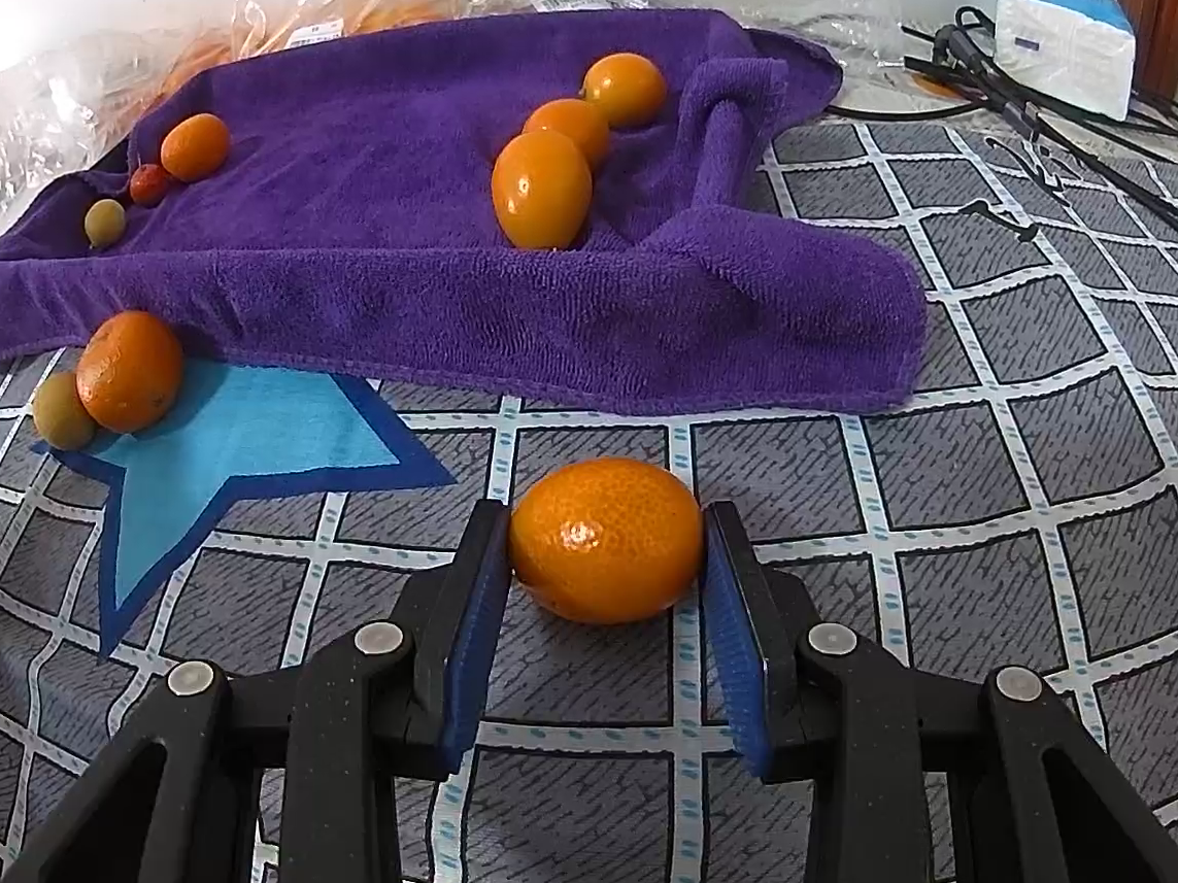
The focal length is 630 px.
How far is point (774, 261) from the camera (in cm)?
13.8
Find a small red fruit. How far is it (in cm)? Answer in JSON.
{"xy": [147, 182], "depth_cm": 25.7}
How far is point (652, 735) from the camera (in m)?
0.102
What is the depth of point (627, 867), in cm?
8.5
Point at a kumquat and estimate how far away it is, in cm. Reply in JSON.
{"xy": [606, 540], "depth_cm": 10.1}
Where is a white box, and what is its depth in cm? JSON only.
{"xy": [1070, 43], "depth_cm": 25.1}
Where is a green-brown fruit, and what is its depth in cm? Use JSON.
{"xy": [104, 221], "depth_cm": 23.5}
